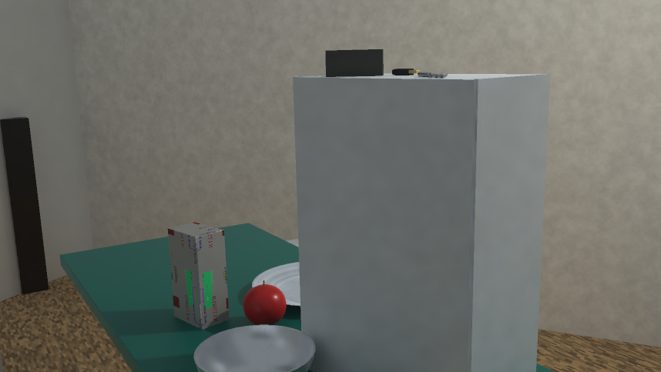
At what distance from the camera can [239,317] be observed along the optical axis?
3.799 feet

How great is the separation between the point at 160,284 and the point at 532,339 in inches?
31.60

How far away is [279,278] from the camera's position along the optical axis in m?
1.327

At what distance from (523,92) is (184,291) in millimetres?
690

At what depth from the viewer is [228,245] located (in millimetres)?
1609

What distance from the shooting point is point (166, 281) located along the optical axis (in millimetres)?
1355

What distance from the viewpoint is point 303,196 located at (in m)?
0.906

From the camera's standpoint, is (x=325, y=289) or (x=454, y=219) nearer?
(x=454, y=219)

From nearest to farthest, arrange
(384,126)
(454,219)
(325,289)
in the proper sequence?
1. (454,219)
2. (384,126)
3. (325,289)

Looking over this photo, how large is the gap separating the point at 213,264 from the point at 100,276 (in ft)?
1.392

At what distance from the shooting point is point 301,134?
88.9cm

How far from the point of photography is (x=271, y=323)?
110.5 centimetres

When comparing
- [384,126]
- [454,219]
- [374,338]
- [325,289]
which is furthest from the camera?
[325,289]

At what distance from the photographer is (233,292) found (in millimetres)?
1285

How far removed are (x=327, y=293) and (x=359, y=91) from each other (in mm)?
294

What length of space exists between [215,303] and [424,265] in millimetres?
493

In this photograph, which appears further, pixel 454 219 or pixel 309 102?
pixel 309 102

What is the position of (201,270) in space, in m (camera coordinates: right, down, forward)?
(-0.222, 0.146, 1.091)

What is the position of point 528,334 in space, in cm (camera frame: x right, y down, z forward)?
(25.6, 19.2, 82.2)

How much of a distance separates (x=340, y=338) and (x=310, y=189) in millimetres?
215

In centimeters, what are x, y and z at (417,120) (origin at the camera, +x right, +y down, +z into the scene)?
(10.0, -7.6, 73.4)

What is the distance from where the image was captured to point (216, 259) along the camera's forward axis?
3.644ft

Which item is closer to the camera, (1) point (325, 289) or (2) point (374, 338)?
(2) point (374, 338)
